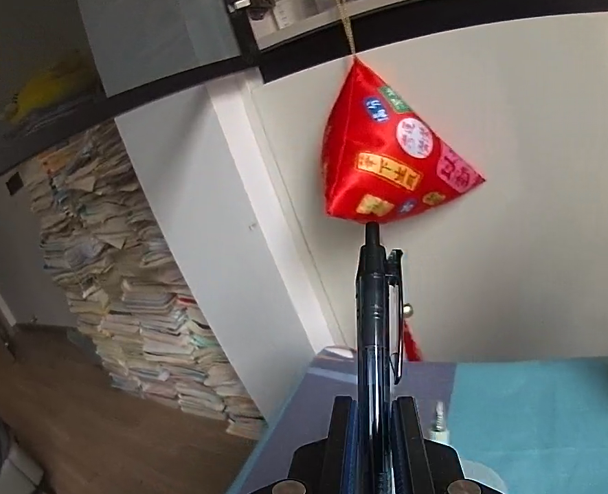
- depth from camera for the surface at 127,170
- roughly 0.848 metres
- distance from the surface at 227,368 to the surface at 560,207?
- roughly 0.859 metres
- Which one is more distant from the lens: the dark blue pen at 376,367 or the surface at 277,298?
- the surface at 277,298
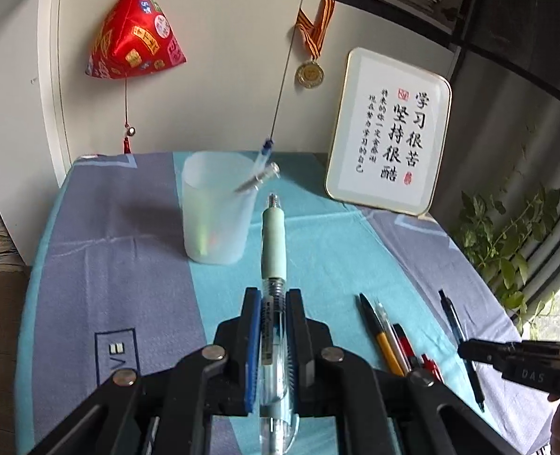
- depth from camera for the green-grip pen at 273,243
- roughly 0.143 metres
- distance from the surface at 355,313 to the green-grip pen at 273,243?
- roughly 0.185 metres
- Which one is more distant from the lens: the surface at 429,166 or the surface at 355,313?
- the surface at 429,166
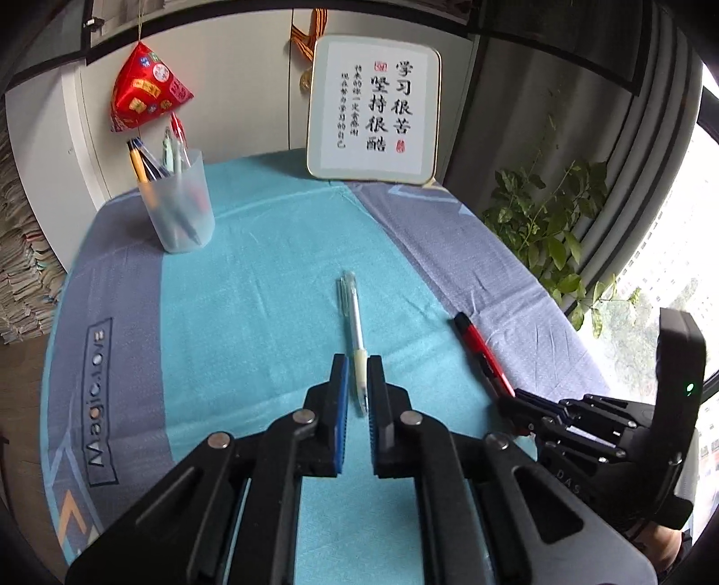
- depth from camera for the surface at 520,193
- roughly 0.499 metres
- distance from the white gel pen at 355,324 to the surface at 520,193?
- roughly 0.509 metres
- Which one is more distant from the lens: the frosted pen cup at 179,205 or the surface at 538,317?
- the surface at 538,317
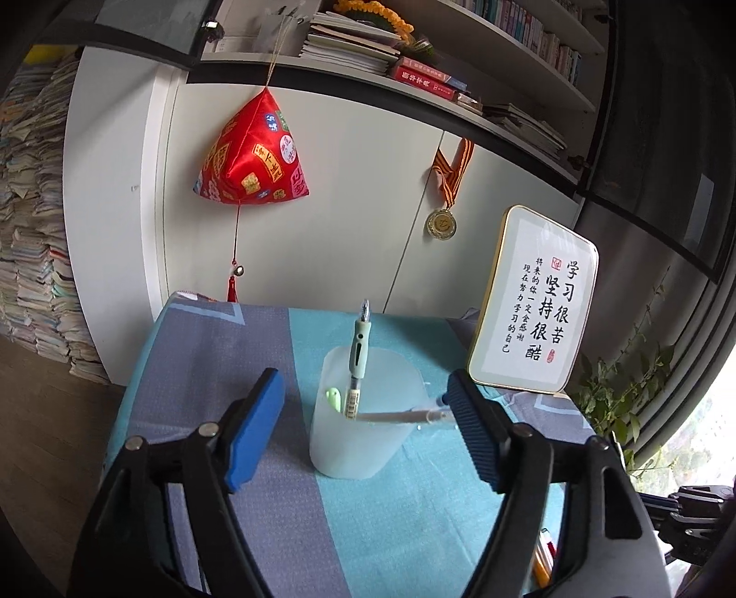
- depth from camera for the table at 414,515
- roughly 0.182 metres
- distance from the shelf at 368,77 to the table at 414,515?
- roughly 0.634 metres
- Which one is more distant from the lens: the red pouch at 253,157 or the surface at 365,130?
- the surface at 365,130
